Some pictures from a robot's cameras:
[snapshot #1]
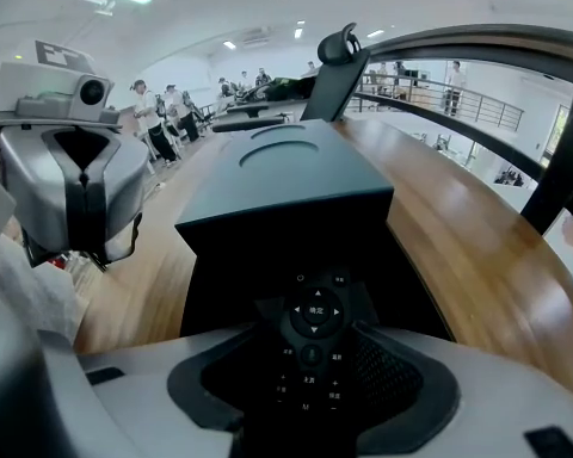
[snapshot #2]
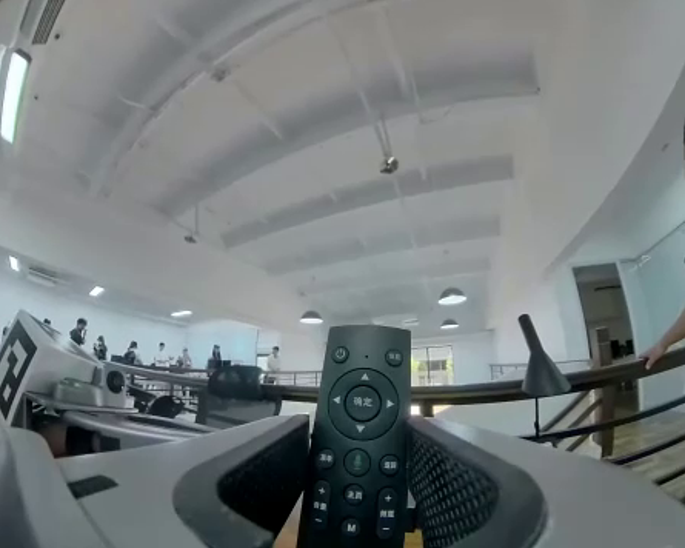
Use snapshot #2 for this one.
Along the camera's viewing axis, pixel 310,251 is 4971 millimeters out.
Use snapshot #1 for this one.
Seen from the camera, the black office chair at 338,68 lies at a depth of 667 millimeters.
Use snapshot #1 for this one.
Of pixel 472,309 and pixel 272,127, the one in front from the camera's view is pixel 472,309.
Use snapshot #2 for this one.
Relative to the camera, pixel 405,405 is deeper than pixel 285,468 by 21 millimeters.
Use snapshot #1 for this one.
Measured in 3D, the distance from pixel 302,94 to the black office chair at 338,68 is 608 millimeters.
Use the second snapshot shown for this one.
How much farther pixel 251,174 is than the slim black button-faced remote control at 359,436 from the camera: 3097 millimeters.
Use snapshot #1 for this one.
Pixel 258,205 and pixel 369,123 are 562 millimeters apart.
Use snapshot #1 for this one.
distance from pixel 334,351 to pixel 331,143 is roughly 186 millimeters
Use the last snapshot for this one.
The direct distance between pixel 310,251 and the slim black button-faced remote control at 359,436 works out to 4967 millimeters.
